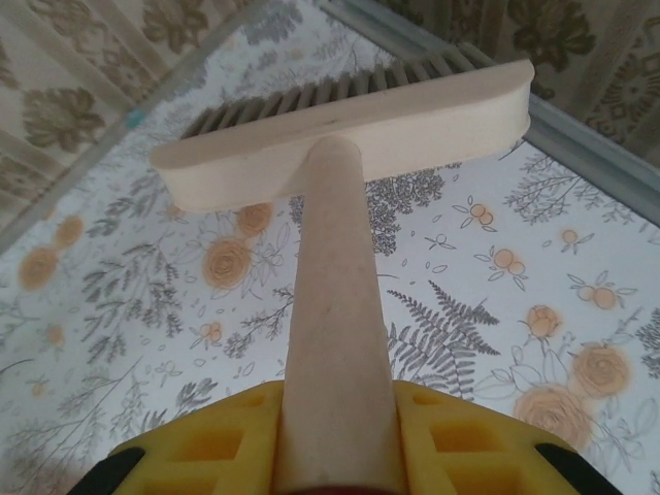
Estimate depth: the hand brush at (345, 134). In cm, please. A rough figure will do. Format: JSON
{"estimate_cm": 14}
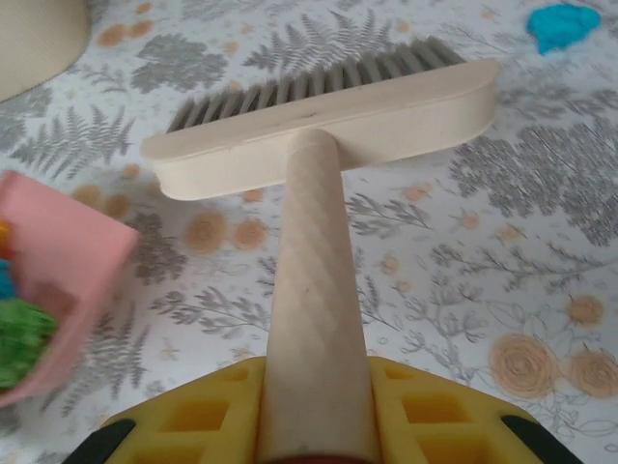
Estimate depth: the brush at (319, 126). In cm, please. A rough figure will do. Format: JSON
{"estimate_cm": 15}
